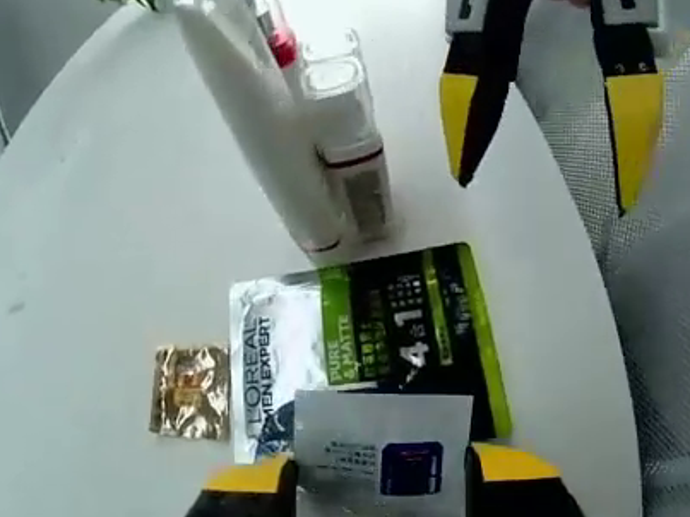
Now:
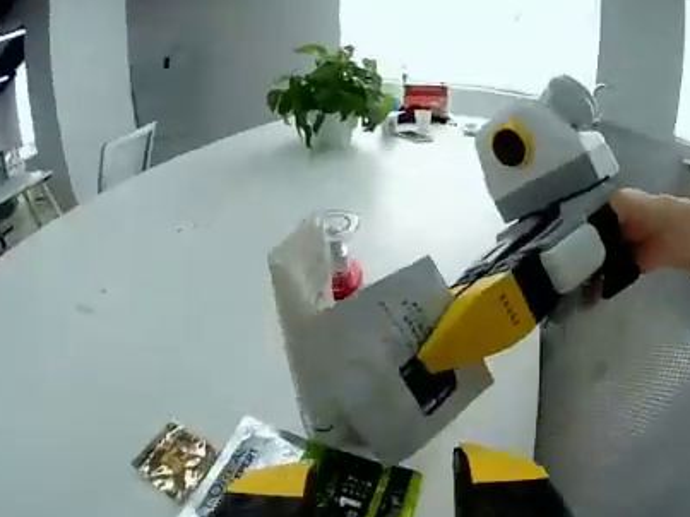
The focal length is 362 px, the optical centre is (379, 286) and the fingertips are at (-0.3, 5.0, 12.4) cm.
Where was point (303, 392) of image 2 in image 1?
[290, 210]
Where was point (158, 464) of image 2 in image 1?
[176, 410]
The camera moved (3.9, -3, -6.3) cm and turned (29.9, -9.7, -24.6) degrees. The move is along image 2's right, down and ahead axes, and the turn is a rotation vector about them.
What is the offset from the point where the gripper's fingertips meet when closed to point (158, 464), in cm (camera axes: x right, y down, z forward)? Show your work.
Same point in image 1: (176, 410)
Lens distortion: too large to triangulate
Estimated depth ≈ 23.8 cm
Right of the camera ≈ -18.8 cm
Down from the camera ≈ 15.2 cm
Offset = (right, down, depth) - fingertips = (-18.8, 15.2, 23.8) - (-0.3, 5.0, 12.4) = (-18.5, 10.2, 11.4) cm
Would the fingertips close on that exact spot? no
